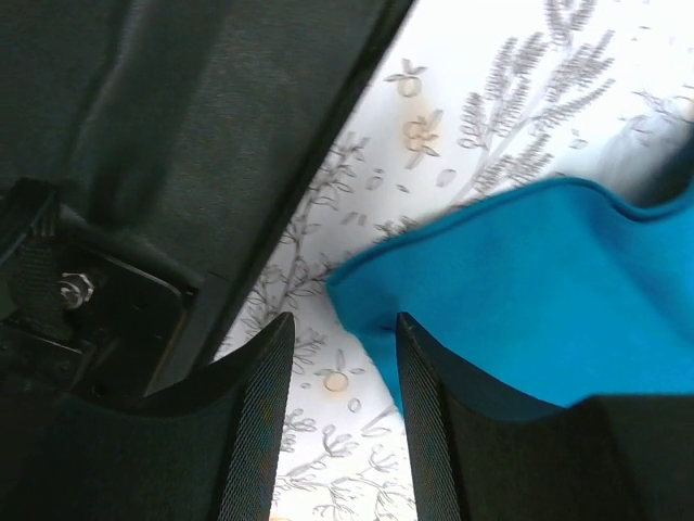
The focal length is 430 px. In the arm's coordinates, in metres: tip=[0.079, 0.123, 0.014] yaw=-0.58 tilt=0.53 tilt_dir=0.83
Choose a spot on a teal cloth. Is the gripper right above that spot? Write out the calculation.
Teal cloth: pixel (557, 284)
Going straight down, the gripper lands at: (343, 317)
Gap right in the image ≈ 0.079 m
Gap up in the image ≈ 0.010 m
Image right, in the arm's axes = (cos(yaw), sin(yaw)) = (cos(-0.58), sin(-0.58)) = (0.836, -0.548)
Image up, in the arm's axes = (-sin(yaw), cos(yaw)) = (0.548, 0.836)
Move = gap right × image right + gap up × image up = 0.079 × (0.836, -0.548) + 0.010 × (0.548, 0.836) = (0.072, -0.035) m
Target = tip + move = (0.079, 0.123) + (0.072, -0.035) = (0.151, 0.088) m
Distance to move = √(0.072² + (-0.035)²) = 0.080 m
Lined up (within 0.02 m)? 0.080 ≥ 0.02, so no
